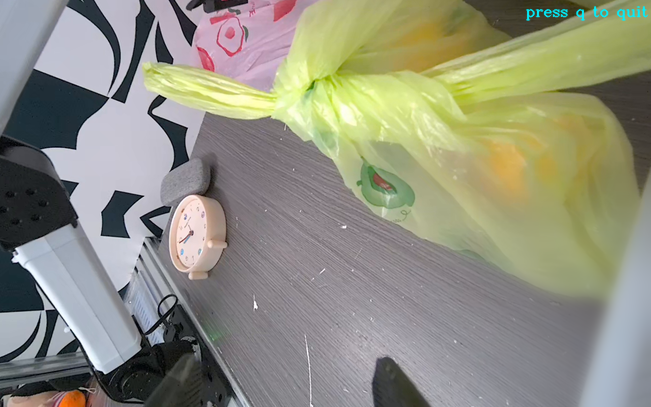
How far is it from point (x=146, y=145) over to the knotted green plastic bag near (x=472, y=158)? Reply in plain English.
As the crow flies, point (x=146, y=145) to the knotted green plastic bag near (x=472, y=158) is 64.1 centimeters.
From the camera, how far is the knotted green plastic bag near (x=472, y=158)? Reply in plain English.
From the lens, the knotted green plastic bag near (x=472, y=158) is about 16.2 centimeters away.
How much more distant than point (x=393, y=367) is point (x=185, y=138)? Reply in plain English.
Depth-wise, point (x=185, y=138) exceeds point (x=393, y=367) by 58.5 centimeters.
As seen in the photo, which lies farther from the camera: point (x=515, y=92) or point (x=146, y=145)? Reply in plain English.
Out of point (x=515, y=92) and point (x=146, y=145), the one further from the camera is point (x=146, y=145).
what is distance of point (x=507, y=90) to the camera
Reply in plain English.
The photo places point (x=507, y=90) at a depth of 14.9 centimeters.
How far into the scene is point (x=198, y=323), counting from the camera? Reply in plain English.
Point (x=198, y=323) has a depth from the camera of 52.8 centimeters.
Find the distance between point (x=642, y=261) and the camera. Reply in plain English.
The range from the camera to point (x=642, y=261) is 15.6 centimeters.
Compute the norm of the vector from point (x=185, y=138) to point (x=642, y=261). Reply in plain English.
Measured in 3D, the distance from point (x=185, y=138) to point (x=642, y=261) is 70.3 centimeters.
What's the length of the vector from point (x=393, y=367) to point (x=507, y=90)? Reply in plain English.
Taking depth into account, point (x=393, y=367) and point (x=507, y=90) are 12.4 centimeters apart.
